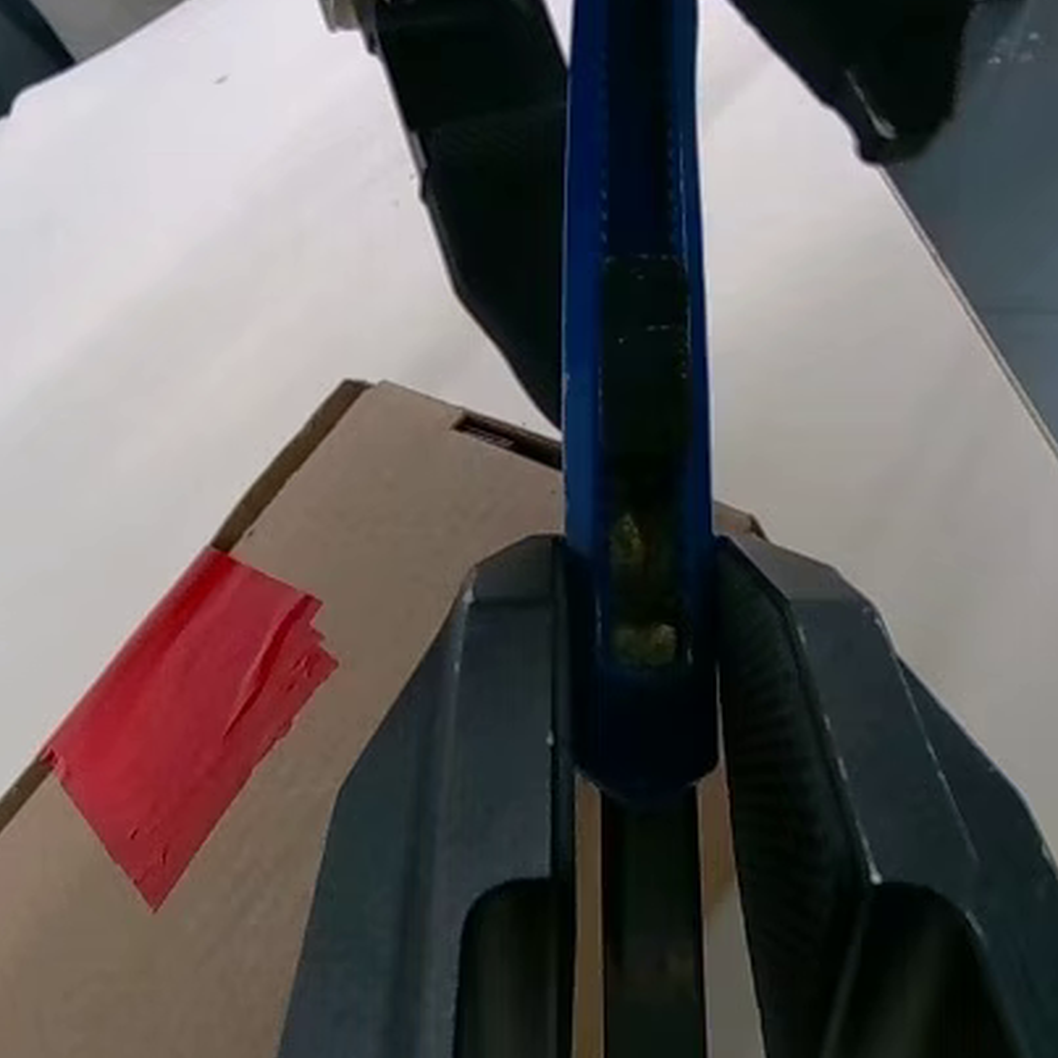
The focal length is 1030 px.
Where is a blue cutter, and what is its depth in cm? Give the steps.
Position in the image: (626, 269)
Endpoints: (562, 339), (704, 334)
Apparent size = sqrt((704 - 562)**2 + (339 - 334)**2) = 142 px
Actual size ~ 1.4 cm
Distance from the camera = focal length * actual size / apparent size = 1030 * 1.4 / 142 = 10.2 cm
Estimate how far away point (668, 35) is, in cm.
11.2
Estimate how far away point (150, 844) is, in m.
0.151
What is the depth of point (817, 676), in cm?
7.0
